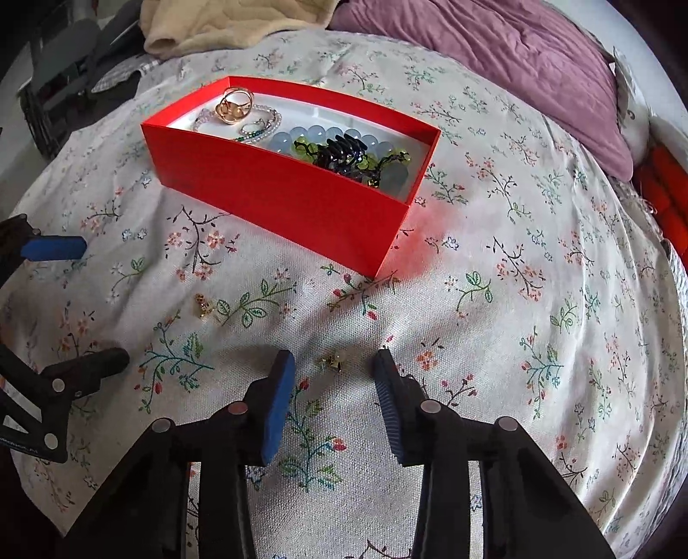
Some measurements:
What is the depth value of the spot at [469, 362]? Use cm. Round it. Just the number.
12
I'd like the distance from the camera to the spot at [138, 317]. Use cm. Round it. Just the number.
12
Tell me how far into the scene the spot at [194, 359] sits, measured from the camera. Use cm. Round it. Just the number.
12
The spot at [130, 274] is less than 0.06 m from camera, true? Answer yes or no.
No.
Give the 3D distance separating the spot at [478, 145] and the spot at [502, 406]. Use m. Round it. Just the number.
0.25
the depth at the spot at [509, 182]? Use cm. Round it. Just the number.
20
